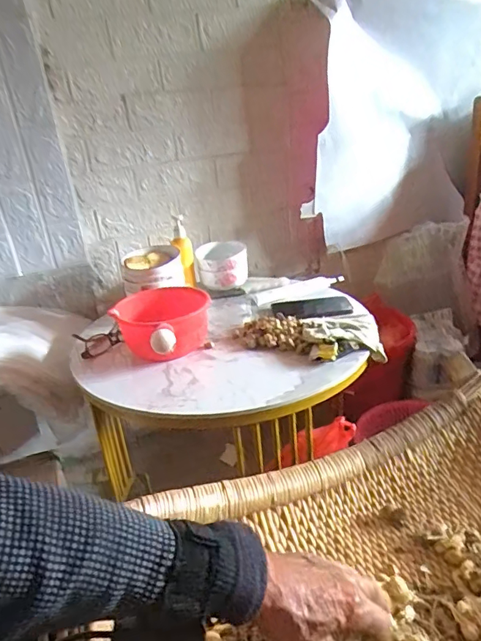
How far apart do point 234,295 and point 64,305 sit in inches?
16.88

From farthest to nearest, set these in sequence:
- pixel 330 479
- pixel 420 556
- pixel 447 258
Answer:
1. pixel 447 258
2. pixel 330 479
3. pixel 420 556

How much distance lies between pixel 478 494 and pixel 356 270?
81.8 cm

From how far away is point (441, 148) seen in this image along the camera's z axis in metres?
1.405

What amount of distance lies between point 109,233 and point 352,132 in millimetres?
675

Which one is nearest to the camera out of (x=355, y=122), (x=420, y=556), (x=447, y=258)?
(x=420, y=556)

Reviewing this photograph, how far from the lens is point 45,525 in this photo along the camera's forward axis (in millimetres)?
325

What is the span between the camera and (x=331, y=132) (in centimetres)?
118.7

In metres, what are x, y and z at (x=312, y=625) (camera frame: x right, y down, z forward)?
(0.054, 0.229, 0.363)

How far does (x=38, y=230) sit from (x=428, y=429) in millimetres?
922

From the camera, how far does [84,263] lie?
3.773 ft

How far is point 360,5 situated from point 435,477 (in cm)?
118.3

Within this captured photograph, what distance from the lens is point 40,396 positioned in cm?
96.7

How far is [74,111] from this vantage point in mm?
1085

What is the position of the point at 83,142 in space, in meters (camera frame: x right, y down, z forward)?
(-0.387, -0.439, 1.191)

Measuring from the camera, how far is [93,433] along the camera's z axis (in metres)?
1.056

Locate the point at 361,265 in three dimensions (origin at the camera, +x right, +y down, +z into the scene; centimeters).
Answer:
(34.8, -15.9, 139.1)

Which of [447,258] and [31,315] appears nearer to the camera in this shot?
[31,315]

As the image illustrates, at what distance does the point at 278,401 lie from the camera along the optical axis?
0.728m

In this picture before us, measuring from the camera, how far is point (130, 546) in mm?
340

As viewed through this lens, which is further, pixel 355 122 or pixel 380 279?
pixel 380 279

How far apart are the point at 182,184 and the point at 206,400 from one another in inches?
25.51

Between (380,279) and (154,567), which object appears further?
(380,279)
